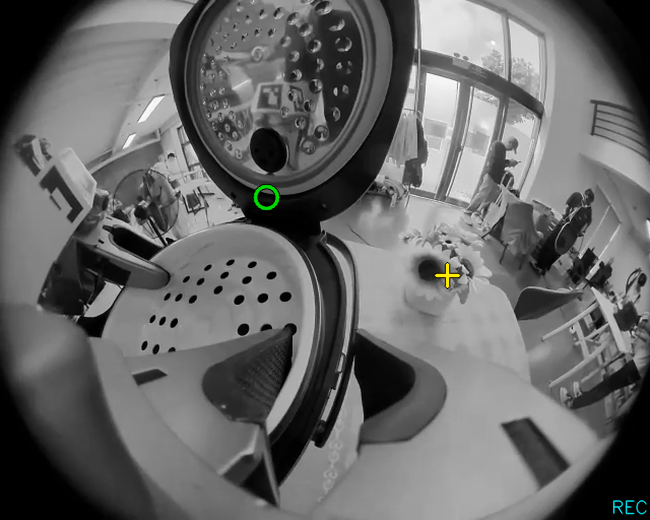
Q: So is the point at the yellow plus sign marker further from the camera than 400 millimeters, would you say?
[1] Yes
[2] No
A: 2
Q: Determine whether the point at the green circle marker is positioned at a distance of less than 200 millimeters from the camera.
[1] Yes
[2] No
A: 1
